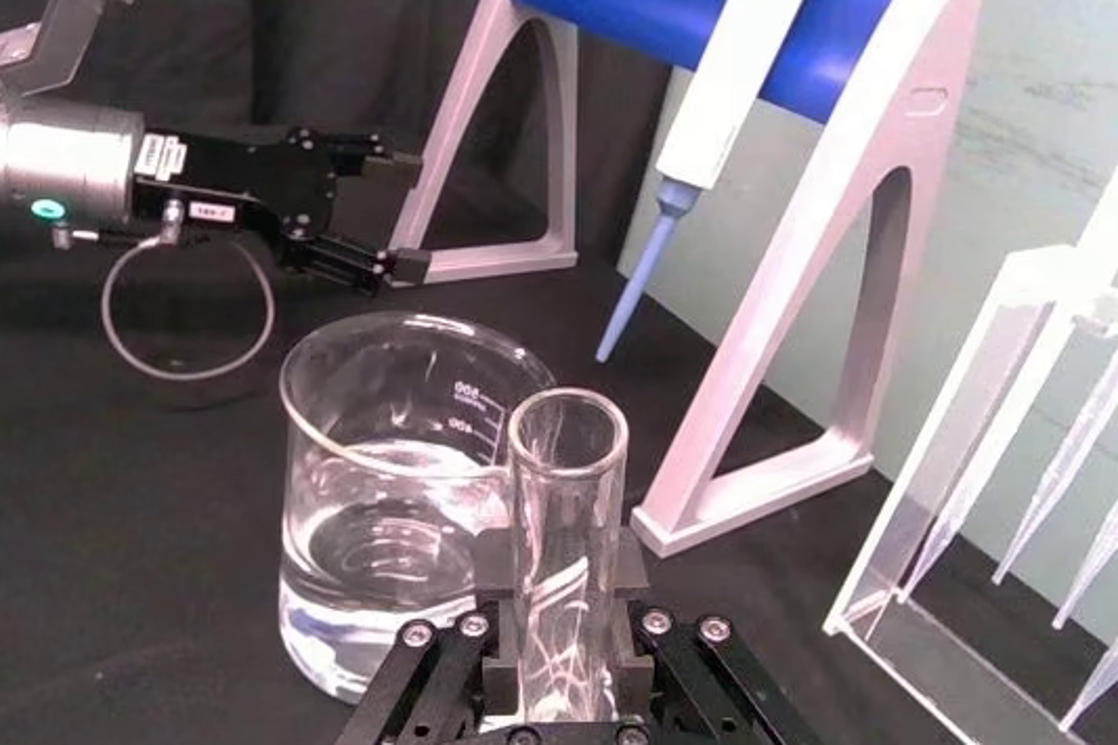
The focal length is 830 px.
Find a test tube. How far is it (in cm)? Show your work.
Pixel: (569, 433)
Opposite edges: (514, 555), (615, 555)
Apparent size = 615 − 514 = 101 px
Physical size ≈ 1.6 cm
Depth = focal length × physical size / apparent size = 830 × 1.6 / 101 = 13.1 cm
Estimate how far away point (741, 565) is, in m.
0.400
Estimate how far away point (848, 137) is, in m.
0.329
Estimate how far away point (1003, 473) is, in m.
0.728
